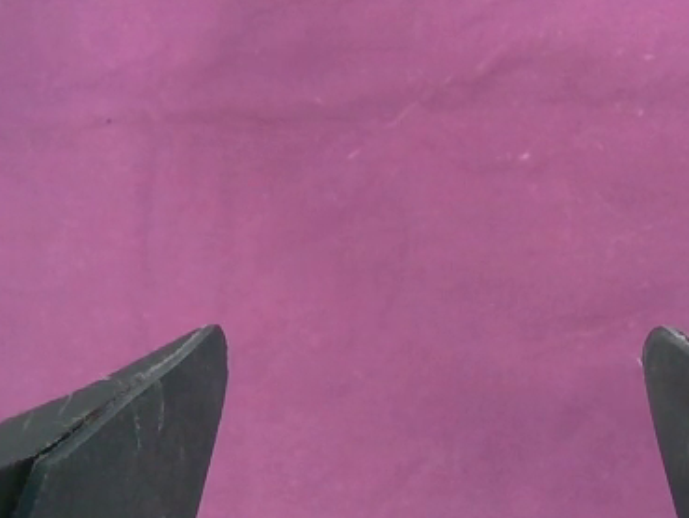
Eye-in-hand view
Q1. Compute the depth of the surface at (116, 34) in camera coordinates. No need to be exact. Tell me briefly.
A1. Depth: 14 in.

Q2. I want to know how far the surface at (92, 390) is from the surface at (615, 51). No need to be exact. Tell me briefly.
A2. Roughly 9 in in a straight line.

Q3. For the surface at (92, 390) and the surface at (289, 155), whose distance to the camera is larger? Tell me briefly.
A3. The surface at (289, 155), I'd say.

